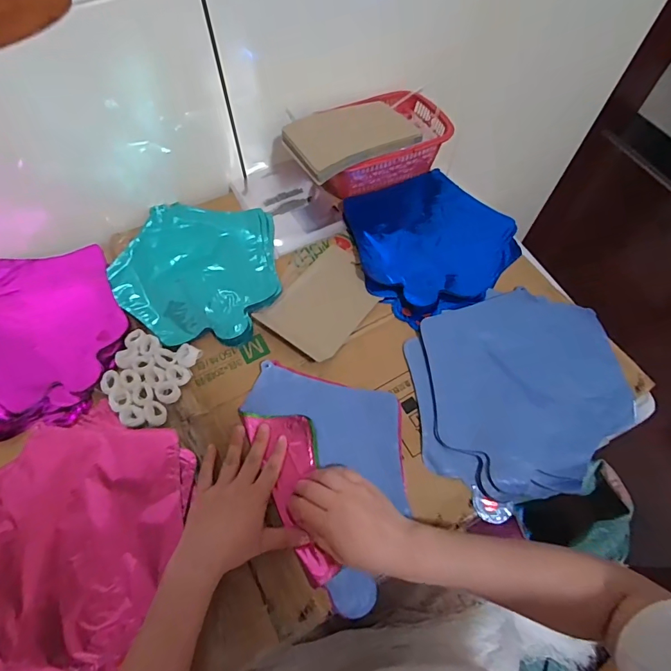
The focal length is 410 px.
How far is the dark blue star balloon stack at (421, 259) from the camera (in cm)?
59.5
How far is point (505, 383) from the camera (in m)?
0.489
